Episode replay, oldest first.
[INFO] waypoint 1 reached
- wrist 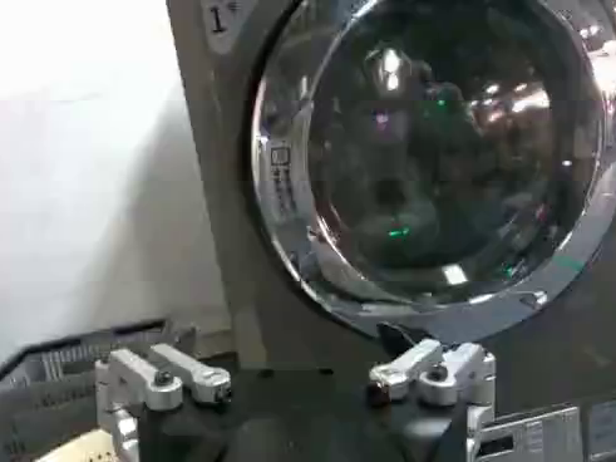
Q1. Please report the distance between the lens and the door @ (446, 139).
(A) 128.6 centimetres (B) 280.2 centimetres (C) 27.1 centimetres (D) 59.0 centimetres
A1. D

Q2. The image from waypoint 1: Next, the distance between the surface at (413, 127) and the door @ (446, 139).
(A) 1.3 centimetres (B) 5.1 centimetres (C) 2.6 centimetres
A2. B

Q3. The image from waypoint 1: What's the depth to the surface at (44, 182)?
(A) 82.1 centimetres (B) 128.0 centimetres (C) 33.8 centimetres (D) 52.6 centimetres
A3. B

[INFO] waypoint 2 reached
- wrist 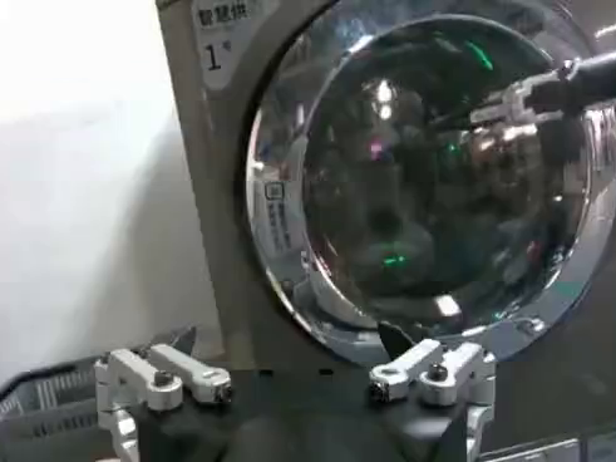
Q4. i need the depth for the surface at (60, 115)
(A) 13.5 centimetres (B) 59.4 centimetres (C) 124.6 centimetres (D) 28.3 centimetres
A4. C

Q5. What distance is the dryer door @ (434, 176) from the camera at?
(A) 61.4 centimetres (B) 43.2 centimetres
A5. A

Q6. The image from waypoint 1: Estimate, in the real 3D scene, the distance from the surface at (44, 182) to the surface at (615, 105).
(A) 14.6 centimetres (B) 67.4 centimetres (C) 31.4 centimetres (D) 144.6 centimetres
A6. D

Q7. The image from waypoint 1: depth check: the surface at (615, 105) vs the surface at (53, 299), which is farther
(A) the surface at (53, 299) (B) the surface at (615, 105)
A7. A

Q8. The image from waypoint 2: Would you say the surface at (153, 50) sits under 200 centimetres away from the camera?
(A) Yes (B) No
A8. A

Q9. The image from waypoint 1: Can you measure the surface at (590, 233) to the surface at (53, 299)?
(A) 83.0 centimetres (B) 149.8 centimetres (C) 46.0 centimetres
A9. B

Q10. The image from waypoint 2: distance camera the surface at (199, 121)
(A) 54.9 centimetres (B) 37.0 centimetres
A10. A

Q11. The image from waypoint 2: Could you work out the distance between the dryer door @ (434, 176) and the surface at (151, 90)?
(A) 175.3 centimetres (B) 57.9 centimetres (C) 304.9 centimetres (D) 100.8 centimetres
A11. D

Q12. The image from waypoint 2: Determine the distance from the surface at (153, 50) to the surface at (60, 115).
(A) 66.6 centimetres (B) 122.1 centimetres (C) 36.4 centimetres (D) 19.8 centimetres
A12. C

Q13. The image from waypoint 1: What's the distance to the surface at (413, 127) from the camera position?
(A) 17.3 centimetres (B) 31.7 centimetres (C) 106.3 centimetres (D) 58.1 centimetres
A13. D

